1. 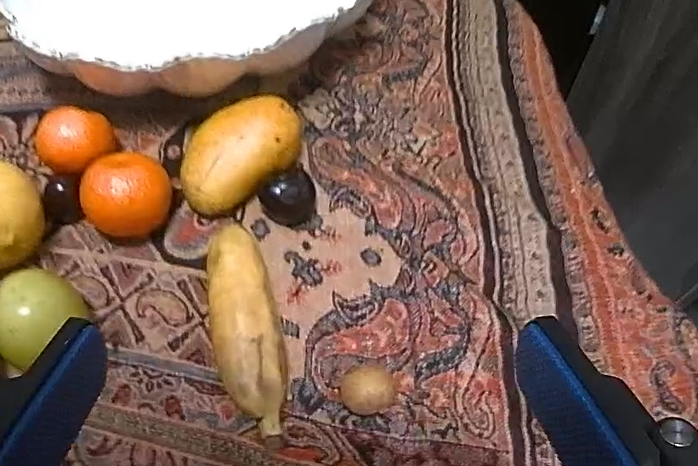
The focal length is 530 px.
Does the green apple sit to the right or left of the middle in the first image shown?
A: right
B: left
B
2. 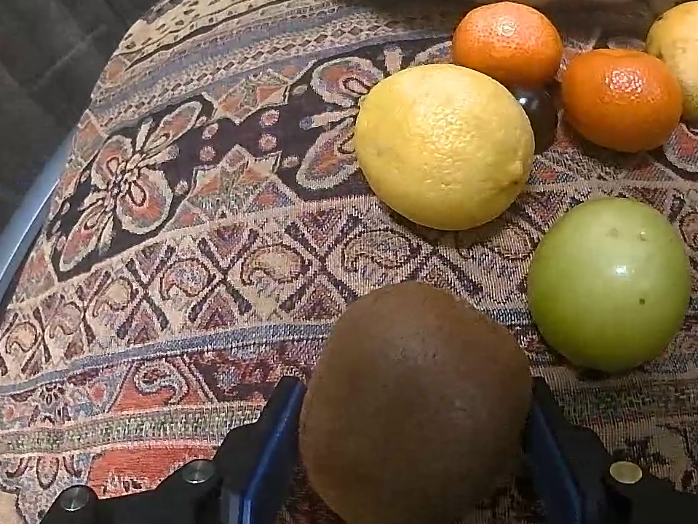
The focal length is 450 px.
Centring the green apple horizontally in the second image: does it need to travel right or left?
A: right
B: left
B
